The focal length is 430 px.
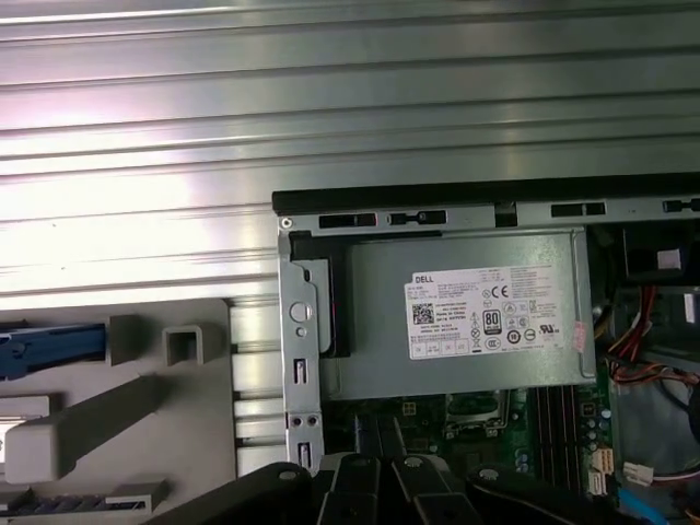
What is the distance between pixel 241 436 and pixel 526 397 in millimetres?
239

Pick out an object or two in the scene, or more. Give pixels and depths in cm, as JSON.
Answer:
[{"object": "grey power supply", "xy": [461, 318], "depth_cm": 21.4}]

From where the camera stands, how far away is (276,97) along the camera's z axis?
37.8cm

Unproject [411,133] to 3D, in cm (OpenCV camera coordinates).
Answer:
(5.4, -11.8, 37.9)

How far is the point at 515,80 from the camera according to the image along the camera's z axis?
15.06 inches

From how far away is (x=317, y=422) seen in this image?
0.640 feet

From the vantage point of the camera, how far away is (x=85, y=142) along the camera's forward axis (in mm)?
374

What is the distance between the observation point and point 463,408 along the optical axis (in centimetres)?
34.4

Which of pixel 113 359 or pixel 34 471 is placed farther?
pixel 113 359

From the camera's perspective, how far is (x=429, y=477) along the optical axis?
0.107 meters

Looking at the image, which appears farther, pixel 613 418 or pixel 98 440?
pixel 613 418

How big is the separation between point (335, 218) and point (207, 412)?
0.240m

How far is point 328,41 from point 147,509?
415 millimetres

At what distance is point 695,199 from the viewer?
0.209 metres

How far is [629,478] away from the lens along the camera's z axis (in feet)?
1.160

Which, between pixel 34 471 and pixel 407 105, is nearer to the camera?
pixel 34 471

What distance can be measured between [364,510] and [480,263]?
0.151 metres

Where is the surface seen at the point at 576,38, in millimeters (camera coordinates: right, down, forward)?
(204, -207, 385)
